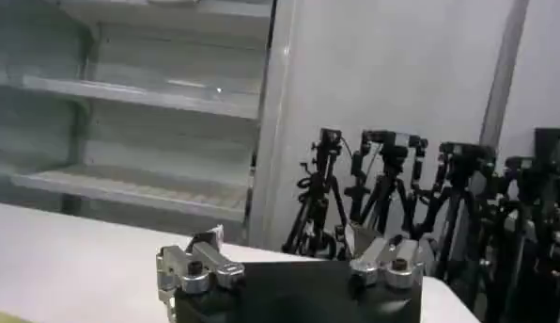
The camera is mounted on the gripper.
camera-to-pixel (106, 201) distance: 1.49 meters
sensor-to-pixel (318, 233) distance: 1.10 meters
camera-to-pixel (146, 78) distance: 1.48 meters
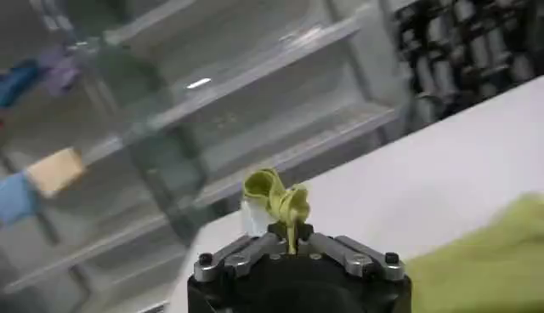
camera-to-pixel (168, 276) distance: 1.44 meters
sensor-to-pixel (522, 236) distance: 0.29 meters
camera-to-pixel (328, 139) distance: 1.12 meters
